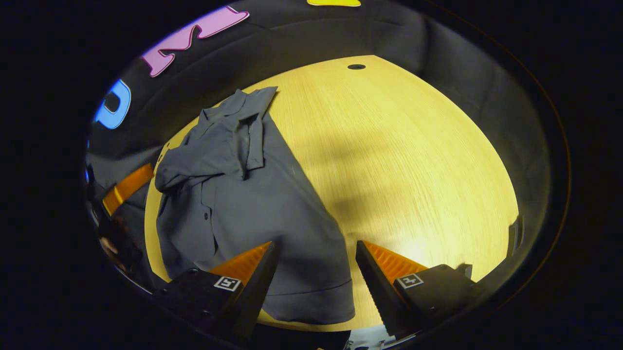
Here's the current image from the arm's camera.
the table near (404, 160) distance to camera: 7.3 inches
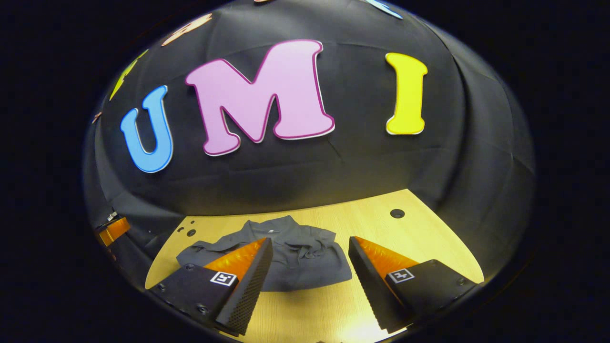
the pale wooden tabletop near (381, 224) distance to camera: 16.9 inches
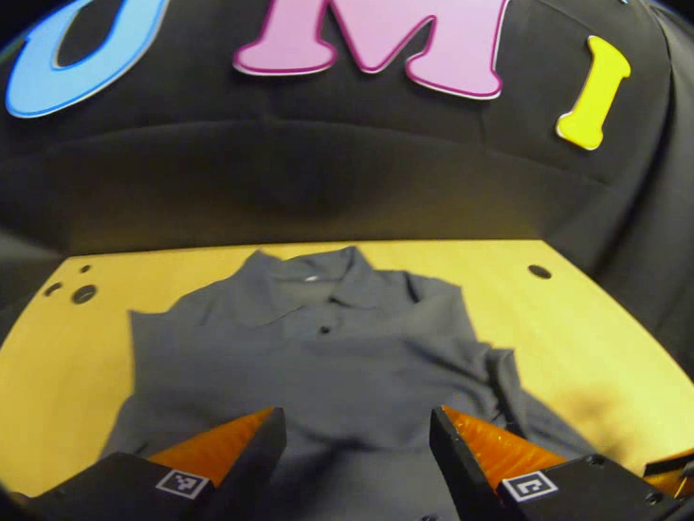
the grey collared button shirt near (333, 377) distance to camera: 11.9 inches
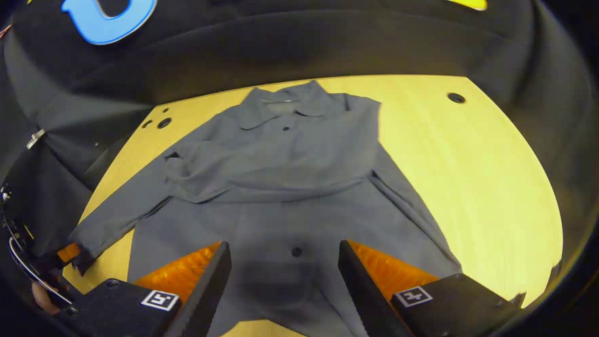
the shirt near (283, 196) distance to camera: 12.7 inches
